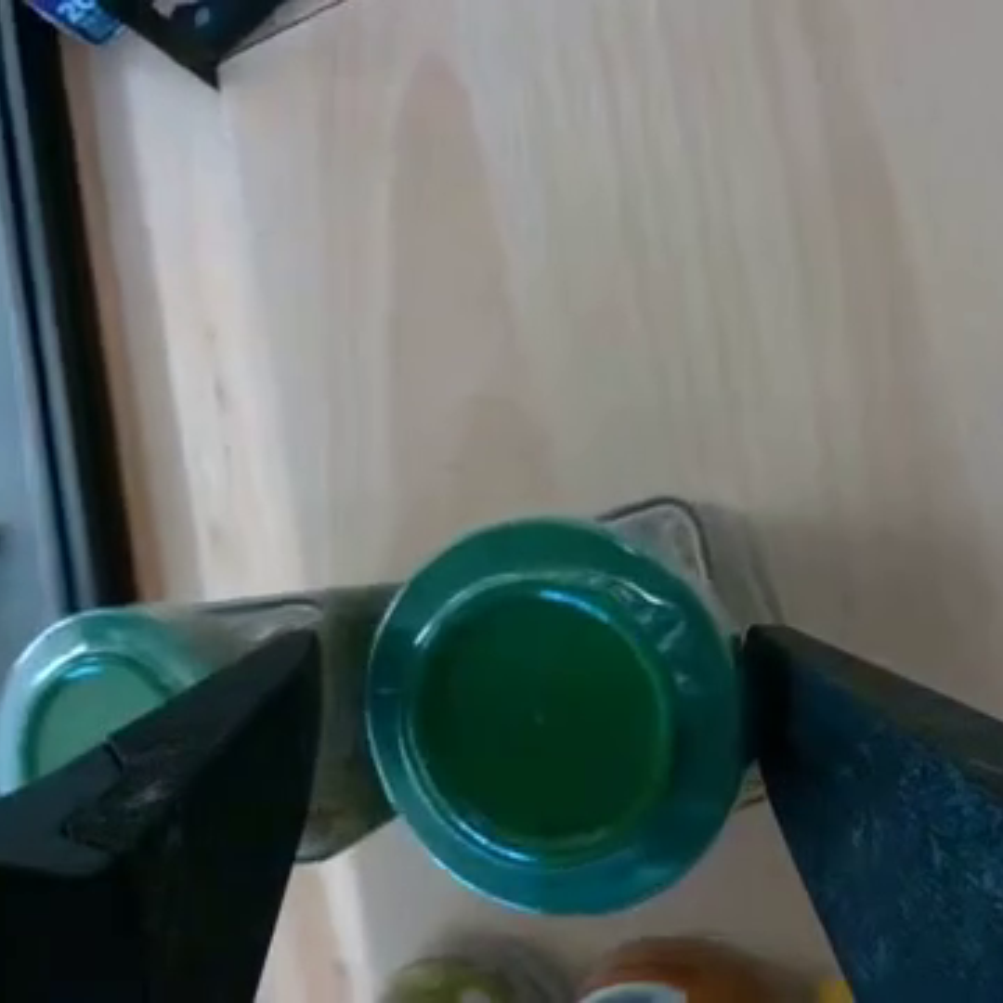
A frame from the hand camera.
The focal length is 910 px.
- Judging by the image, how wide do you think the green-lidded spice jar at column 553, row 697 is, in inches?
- roughly 1.7 in
